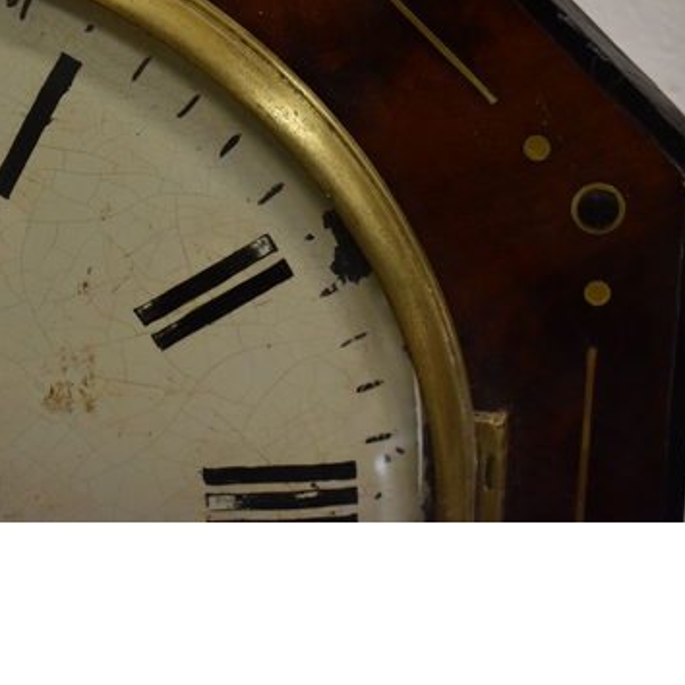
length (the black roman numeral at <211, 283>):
3.9 centimeters
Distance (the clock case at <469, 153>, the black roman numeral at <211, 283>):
7.4 centimeters
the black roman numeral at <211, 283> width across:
1.3 centimeters
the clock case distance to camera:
39.3 centimeters
